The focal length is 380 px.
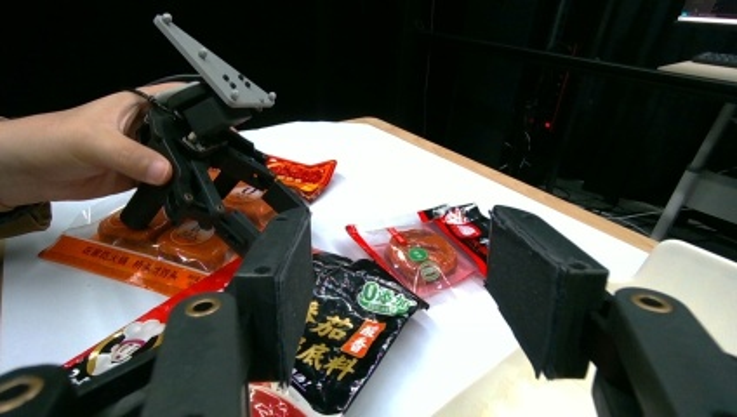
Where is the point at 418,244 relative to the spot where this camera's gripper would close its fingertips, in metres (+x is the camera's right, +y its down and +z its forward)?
(0.036, 0.025, 0.227)

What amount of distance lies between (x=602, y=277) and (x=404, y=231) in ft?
0.948

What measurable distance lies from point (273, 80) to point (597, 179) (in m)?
1.723

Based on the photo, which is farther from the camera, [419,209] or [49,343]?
[419,209]

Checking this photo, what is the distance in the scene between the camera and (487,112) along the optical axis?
1.674 metres

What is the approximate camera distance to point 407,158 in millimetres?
561

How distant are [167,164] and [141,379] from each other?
23.0 cm

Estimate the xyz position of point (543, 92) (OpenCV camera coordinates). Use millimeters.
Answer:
(889, -586, 1908)

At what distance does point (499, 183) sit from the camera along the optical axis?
0.538 meters

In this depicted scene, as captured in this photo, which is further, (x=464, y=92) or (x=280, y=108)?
(x=464, y=92)

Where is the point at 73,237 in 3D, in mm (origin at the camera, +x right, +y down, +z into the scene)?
(-262, 26, 334)

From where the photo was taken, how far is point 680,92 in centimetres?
87.5

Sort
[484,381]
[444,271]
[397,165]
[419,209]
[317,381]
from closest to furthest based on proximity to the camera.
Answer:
[484,381], [317,381], [444,271], [419,209], [397,165]

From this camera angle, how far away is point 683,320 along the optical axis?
0.197 ft

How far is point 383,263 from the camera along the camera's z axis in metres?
0.325

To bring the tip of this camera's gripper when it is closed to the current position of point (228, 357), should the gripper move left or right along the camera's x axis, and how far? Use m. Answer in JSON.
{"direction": "left", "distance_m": 0.029}

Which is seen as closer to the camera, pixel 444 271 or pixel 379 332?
pixel 379 332

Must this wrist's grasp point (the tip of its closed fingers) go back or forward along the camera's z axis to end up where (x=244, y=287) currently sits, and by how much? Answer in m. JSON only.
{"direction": "back", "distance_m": 0.042}

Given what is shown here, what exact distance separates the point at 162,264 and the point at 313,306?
5.42 inches

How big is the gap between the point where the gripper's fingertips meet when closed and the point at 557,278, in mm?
50

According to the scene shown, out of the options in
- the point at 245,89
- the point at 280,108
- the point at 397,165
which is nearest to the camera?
the point at 245,89

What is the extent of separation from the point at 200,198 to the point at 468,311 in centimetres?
21.7

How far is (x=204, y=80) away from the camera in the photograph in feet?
0.888

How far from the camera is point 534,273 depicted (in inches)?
3.09

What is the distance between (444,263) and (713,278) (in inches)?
6.76

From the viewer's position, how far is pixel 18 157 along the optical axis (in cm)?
25.2

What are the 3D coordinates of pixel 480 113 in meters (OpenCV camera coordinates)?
(0.507, -0.426, 1.697)
